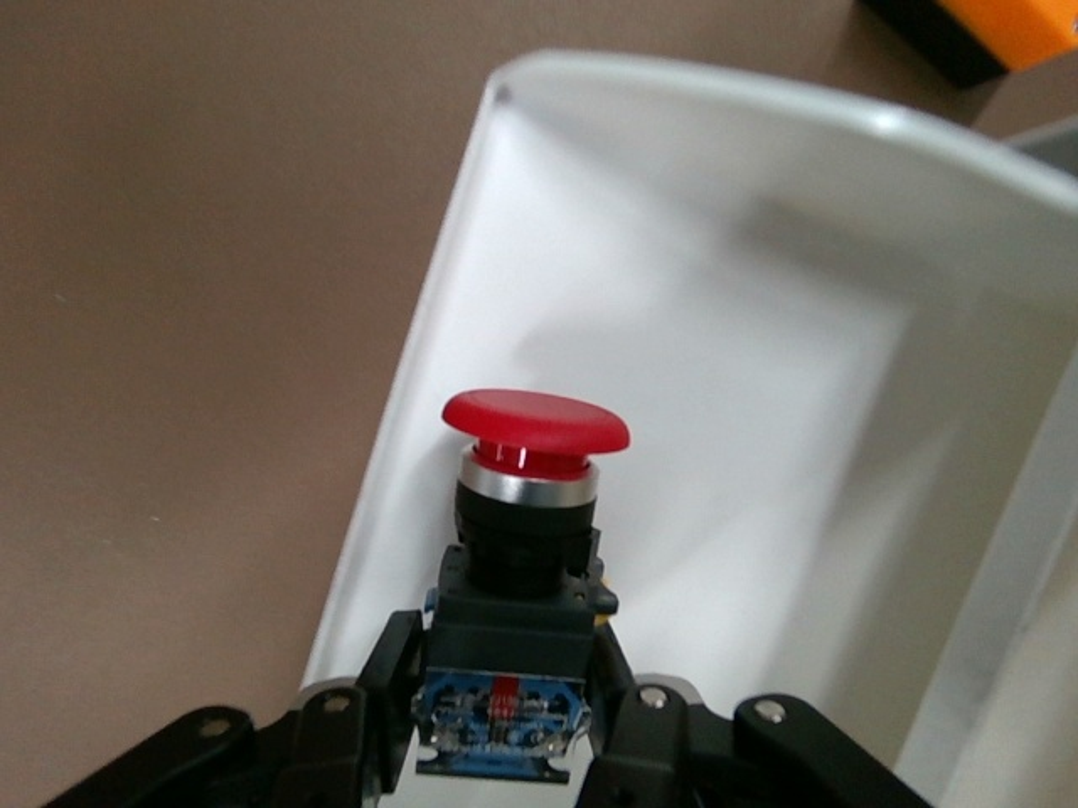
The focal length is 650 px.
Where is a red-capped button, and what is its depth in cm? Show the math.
Pixel: (541, 436)
Edge pixels: (448, 424), (626, 446)
Span in pixels = √((626 − 448)² + (446 − 424)²) = 179 px
True span ≈ 3.7 cm
Depth = focal length × true span ÷ span in pixels = 650 × 3.7 ÷ 179 = 13.4 cm
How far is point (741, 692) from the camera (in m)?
0.207
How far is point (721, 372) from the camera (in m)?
0.188
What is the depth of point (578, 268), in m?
0.172
